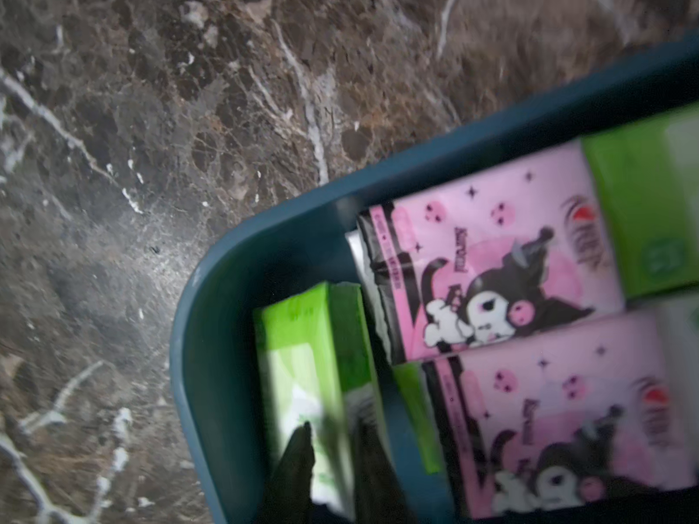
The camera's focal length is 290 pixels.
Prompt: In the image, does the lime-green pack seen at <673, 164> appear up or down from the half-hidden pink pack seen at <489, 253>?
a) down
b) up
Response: b

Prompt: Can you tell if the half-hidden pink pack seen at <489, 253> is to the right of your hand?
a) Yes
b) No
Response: a

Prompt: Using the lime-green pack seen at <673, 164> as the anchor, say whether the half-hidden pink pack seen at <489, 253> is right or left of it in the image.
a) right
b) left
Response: b

